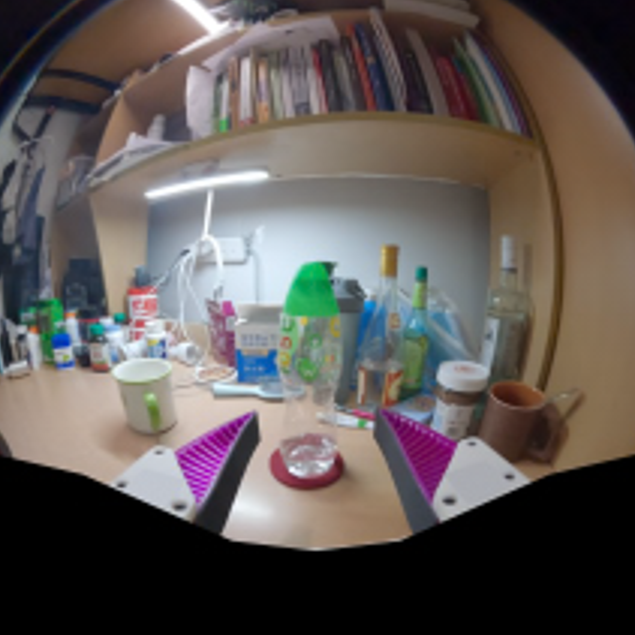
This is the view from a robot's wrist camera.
Query: What distance separates the spot at (389, 489) from the camera? No need to be exact.
Result: 24cm.
Query: Looking from the camera, how much further away is the spot at (335, 257) than the spot at (326, 133)? No need to be exact.
Result: 37cm.
Query: Depth reading at the spot at (263, 410)? No need to be exact.
Result: 42cm.
Query: Which one is closer to the lens, the spot at (281, 227) or the spot at (513, 314), in this image?
Result: The spot at (513, 314).
Query: How far into the scene is the spot at (296, 145), counting from the camera? No need to be exact.
Result: 38cm.
